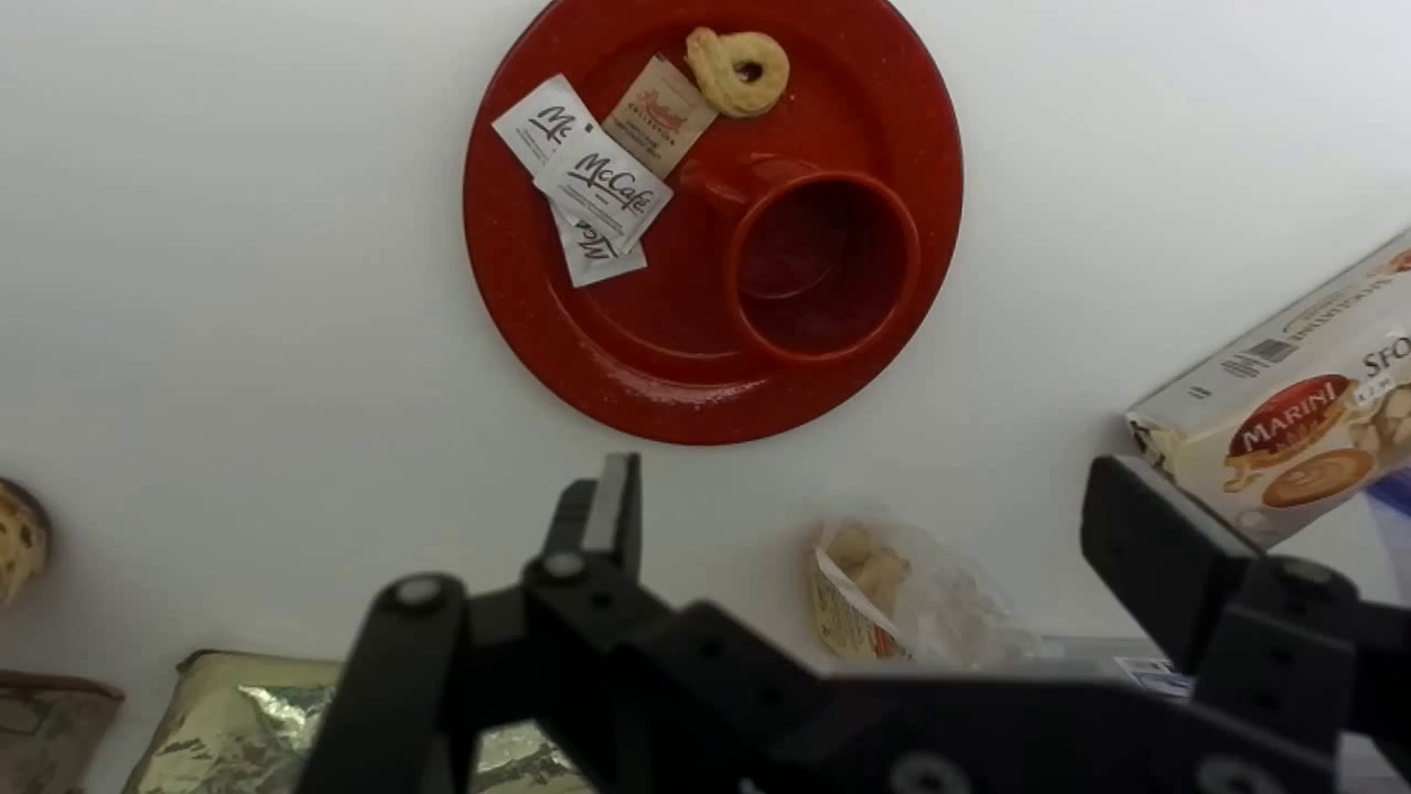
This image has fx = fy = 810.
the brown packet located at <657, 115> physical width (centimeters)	4.2
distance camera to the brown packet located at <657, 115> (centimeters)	40.6
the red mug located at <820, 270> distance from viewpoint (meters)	0.452
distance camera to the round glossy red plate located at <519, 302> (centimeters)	42.4
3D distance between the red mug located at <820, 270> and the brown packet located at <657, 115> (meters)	0.122
